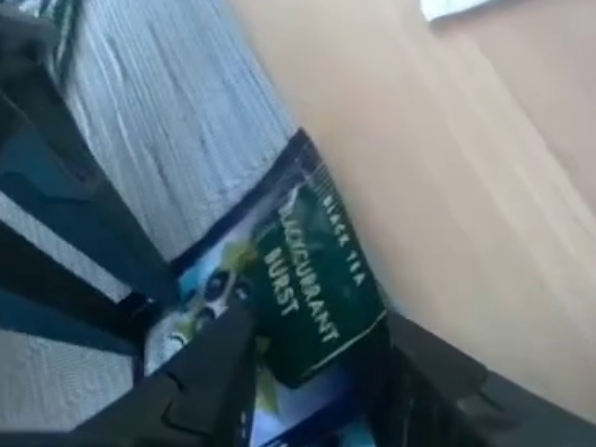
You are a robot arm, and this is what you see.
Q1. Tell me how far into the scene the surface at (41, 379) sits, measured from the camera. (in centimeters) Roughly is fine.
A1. About 16 cm.

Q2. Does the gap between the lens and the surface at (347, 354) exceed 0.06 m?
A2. Yes

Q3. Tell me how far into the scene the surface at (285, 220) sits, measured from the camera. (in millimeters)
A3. About 120 mm from the camera.

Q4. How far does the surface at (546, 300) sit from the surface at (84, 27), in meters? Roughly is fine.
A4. Looks like 0.18 m.

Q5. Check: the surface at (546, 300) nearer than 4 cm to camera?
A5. No

